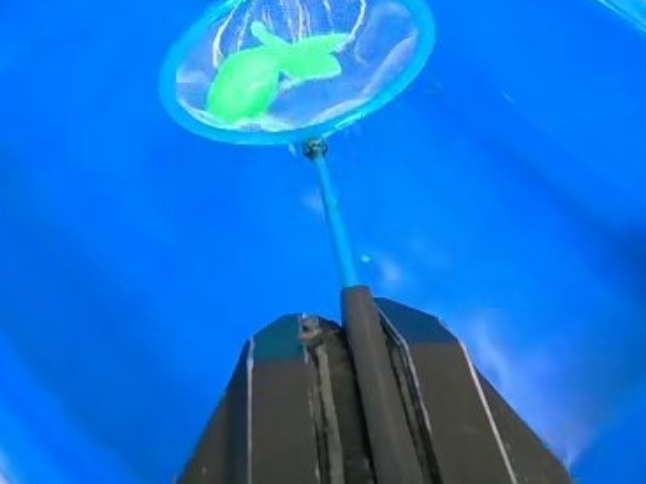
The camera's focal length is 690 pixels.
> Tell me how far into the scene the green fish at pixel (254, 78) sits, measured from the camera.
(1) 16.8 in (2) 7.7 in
(2)
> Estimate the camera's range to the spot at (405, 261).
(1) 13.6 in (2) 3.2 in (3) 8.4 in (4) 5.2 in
(3)
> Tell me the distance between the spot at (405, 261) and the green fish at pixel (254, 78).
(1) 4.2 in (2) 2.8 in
(2)
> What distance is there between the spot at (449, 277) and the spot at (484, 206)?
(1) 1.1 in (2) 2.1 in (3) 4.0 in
(1)
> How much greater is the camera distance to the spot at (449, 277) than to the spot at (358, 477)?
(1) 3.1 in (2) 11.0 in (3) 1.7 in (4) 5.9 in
(4)
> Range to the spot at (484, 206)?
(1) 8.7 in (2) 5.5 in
(1)
